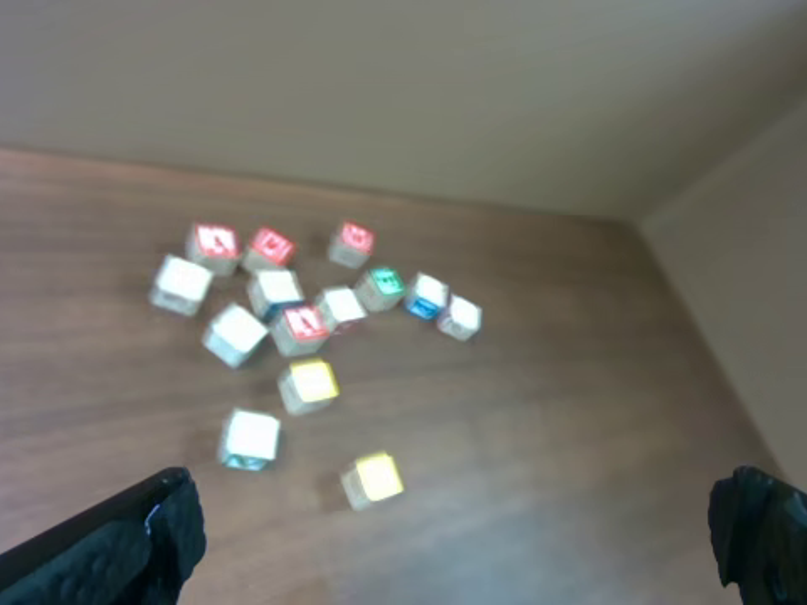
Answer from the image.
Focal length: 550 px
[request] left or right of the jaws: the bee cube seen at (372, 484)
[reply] Left.
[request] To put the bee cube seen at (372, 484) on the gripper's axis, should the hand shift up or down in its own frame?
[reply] Down.
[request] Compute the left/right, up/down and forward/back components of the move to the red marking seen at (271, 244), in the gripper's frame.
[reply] Left by 16.8 cm, down by 9.0 cm, forward by 37.5 cm.
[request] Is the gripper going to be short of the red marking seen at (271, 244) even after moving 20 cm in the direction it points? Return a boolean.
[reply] True
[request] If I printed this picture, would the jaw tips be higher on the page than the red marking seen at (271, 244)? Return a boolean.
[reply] False.
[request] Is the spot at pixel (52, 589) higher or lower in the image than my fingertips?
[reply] Lower.
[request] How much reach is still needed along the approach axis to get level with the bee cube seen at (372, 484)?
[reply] 23.9 cm.
